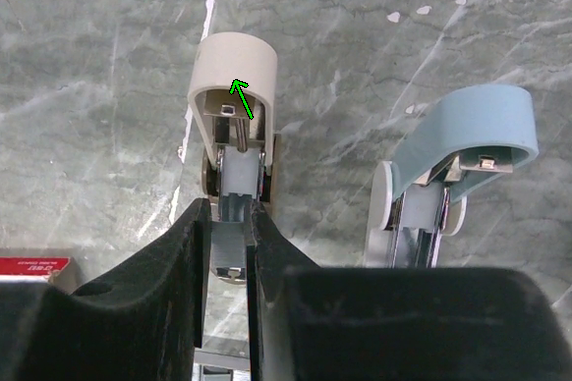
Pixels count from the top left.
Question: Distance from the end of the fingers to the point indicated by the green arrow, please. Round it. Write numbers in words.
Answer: six centimetres

